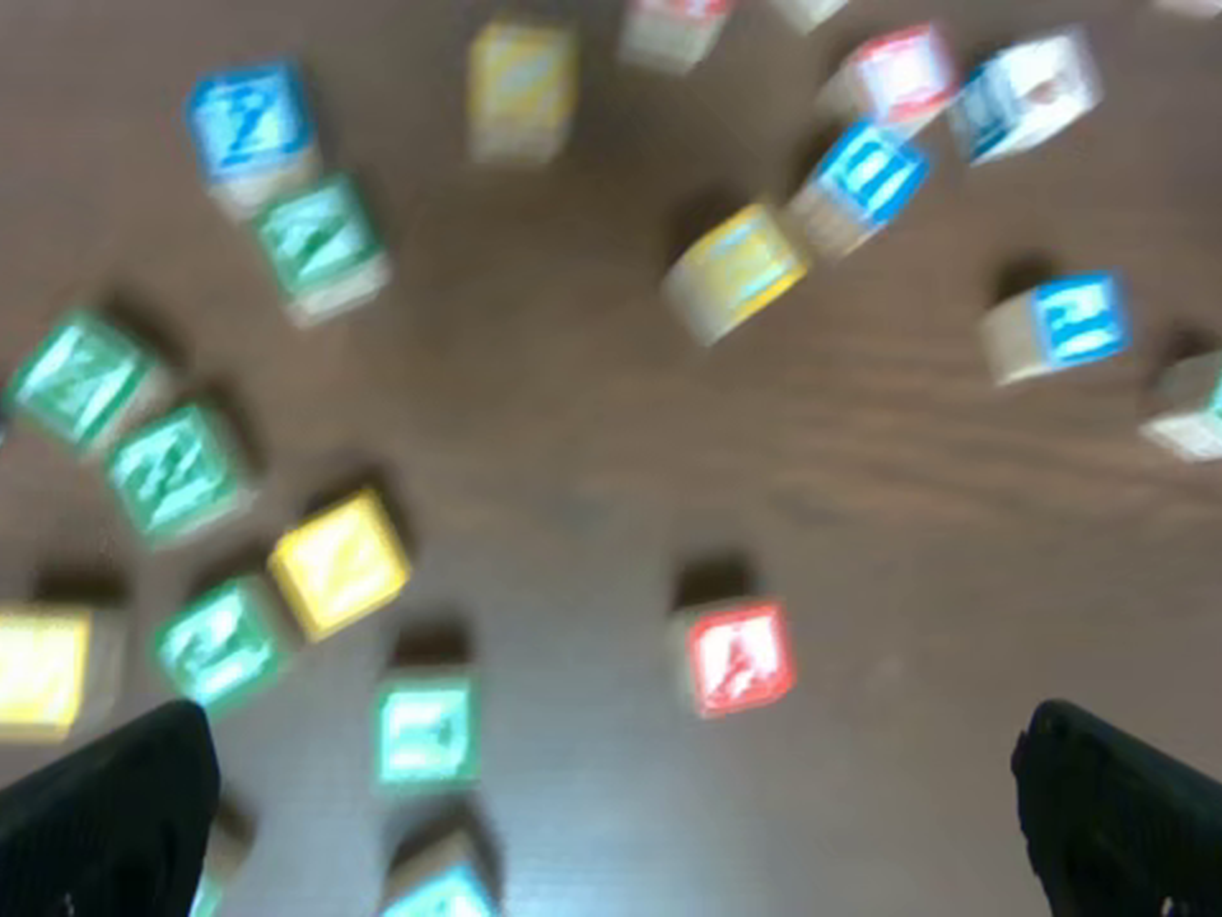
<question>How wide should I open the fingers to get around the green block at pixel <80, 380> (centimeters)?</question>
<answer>3.1 cm</answer>
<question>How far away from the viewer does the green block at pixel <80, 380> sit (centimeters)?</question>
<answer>24.1 cm</answer>
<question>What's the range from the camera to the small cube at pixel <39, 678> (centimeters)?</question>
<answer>23.2 cm</answer>
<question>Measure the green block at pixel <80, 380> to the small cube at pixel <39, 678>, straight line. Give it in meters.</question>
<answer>0.086 m</answer>
